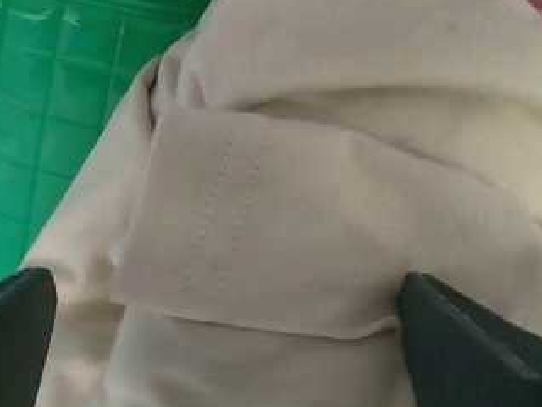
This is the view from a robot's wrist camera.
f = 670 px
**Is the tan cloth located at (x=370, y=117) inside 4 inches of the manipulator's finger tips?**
Yep.

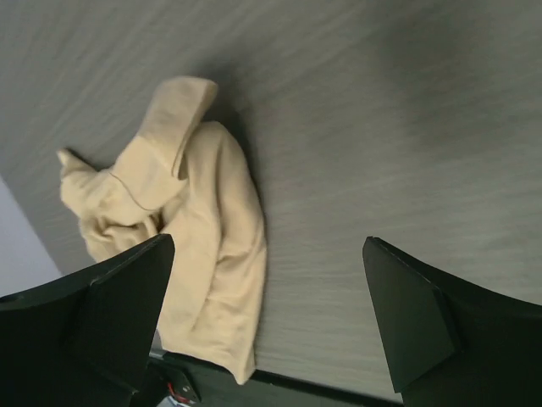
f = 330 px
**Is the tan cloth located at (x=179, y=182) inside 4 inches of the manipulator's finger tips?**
Nope.

